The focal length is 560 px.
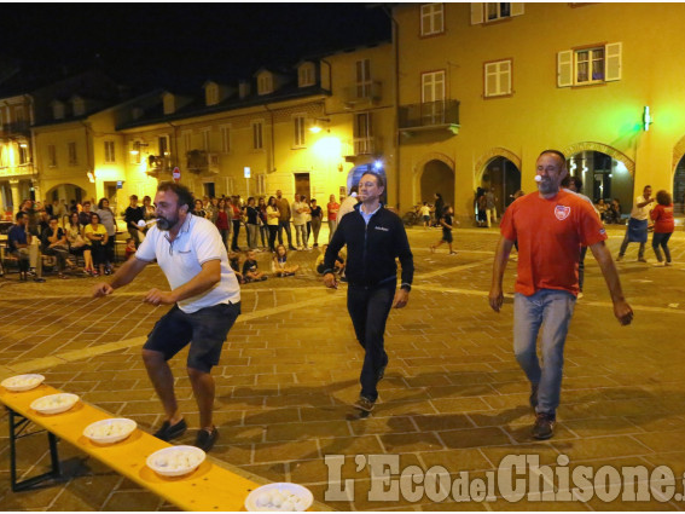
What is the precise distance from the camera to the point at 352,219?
176 inches

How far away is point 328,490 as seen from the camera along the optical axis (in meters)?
3.25

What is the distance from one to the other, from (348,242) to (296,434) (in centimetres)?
150

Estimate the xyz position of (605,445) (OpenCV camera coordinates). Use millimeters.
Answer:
(1737, 1243, 3711)

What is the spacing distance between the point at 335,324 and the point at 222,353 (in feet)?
5.87

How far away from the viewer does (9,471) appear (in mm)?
3584

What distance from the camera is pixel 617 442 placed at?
3.76 m

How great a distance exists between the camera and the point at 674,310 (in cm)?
773

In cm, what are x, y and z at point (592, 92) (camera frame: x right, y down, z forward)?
(985, -647, 2216)

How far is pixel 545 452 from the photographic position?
143 inches

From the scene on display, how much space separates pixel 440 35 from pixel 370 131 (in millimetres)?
5525

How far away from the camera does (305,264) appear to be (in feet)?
44.8

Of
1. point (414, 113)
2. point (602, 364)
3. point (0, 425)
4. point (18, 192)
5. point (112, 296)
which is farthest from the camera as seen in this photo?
point (18, 192)

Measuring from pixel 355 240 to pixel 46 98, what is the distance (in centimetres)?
4614

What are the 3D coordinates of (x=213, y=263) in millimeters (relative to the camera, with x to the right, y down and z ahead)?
(-833, 39, 3627)

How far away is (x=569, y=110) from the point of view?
74.5ft

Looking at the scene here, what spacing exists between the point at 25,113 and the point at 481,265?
137 ft

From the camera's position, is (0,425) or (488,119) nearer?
(0,425)

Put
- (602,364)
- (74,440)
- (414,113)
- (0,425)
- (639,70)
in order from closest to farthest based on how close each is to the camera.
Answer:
(74,440) → (0,425) → (602,364) → (639,70) → (414,113)

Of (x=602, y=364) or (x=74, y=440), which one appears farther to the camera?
(x=602, y=364)

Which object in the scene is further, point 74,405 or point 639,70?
point 639,70

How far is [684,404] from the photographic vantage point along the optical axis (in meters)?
4.38

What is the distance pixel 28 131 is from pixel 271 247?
115ft
